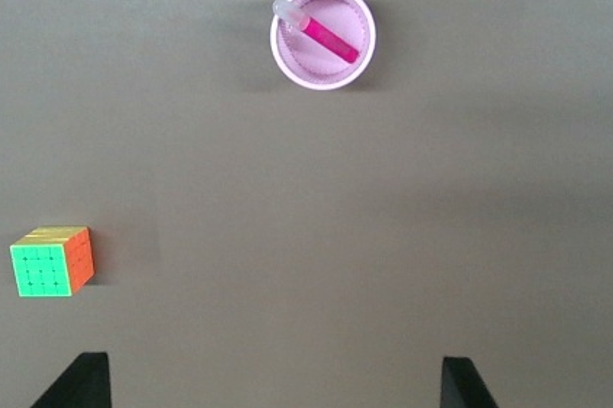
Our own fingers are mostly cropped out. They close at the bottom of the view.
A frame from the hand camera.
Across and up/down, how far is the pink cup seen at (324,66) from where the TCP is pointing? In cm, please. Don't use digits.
right by two centimetres, up by fourteen centimetres

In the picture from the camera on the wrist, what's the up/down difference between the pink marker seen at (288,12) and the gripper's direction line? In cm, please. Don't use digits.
up by seventeen centimetres

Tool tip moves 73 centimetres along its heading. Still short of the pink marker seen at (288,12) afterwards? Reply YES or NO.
NO

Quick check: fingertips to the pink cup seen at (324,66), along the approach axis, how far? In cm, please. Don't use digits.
forty-two centimetres

